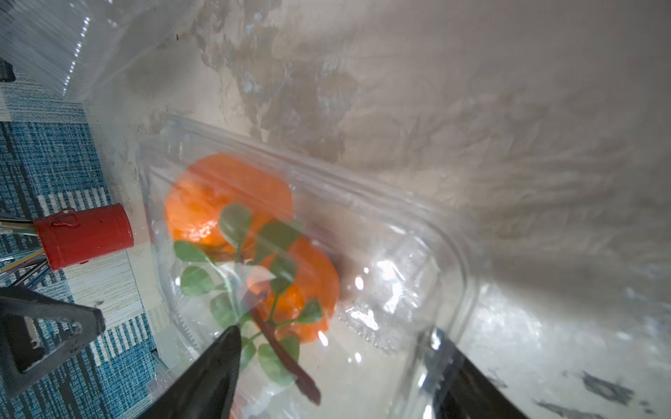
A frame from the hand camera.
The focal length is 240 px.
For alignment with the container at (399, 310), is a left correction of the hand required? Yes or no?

No

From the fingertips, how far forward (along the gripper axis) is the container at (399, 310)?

Around 3.4 cm

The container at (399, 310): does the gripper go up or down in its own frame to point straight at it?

Down

